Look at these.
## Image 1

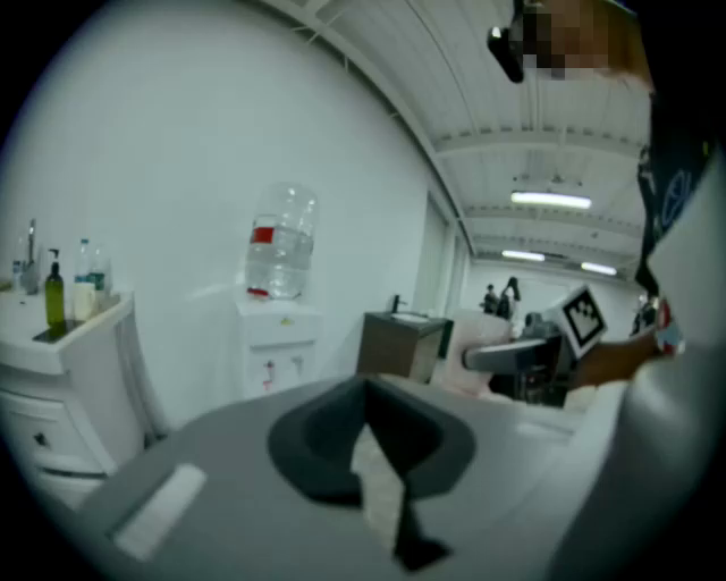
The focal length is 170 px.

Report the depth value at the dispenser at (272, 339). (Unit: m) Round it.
0.50 m
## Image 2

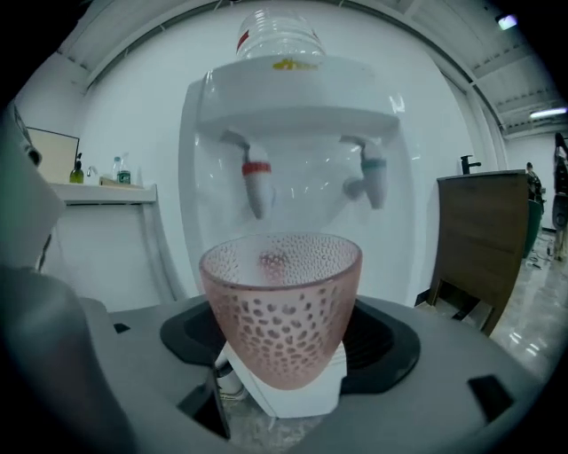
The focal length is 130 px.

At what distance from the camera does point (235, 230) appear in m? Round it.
0.15 m
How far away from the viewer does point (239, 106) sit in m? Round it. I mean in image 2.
0.11 m
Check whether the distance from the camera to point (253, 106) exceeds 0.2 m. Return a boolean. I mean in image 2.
False
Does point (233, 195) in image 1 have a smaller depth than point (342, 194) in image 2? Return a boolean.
False
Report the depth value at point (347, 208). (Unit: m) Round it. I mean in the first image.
1.12 m
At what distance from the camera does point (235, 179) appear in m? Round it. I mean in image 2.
0.14 m
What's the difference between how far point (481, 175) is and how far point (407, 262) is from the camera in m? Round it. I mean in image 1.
0.45 m
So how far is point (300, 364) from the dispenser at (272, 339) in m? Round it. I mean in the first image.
0.16 m
